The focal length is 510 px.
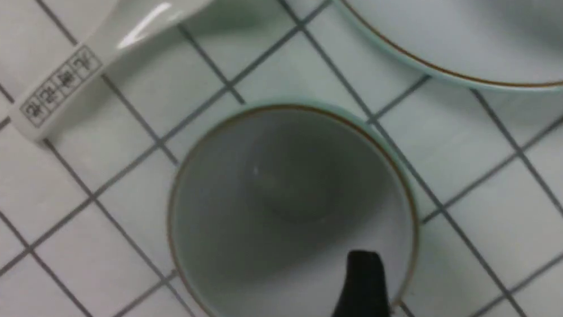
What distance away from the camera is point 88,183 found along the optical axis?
0.763ft

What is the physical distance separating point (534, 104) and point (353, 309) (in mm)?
160

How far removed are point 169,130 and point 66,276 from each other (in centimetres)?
8.4

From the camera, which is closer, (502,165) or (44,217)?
(502,165)

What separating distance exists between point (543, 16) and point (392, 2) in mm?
59

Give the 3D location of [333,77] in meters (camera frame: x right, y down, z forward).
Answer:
(0.022, -0.034, 0.215)

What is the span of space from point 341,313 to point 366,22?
0.438 feet

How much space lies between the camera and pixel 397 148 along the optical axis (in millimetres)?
217

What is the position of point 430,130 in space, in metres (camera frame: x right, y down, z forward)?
(0.064, -0.012, 0.214)

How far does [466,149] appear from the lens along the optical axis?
8.44 inches

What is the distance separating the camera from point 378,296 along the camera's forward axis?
0.091m

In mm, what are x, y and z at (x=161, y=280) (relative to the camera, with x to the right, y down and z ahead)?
(-54, 56, 238)

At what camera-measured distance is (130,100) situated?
0.224 meters

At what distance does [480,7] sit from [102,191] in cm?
17.6

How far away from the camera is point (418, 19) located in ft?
0.638

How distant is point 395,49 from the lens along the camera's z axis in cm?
19.2

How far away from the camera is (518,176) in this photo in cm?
21.4

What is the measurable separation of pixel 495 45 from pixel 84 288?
206mm

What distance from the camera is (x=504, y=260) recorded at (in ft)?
0.723

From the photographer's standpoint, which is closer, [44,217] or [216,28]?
[216,28]
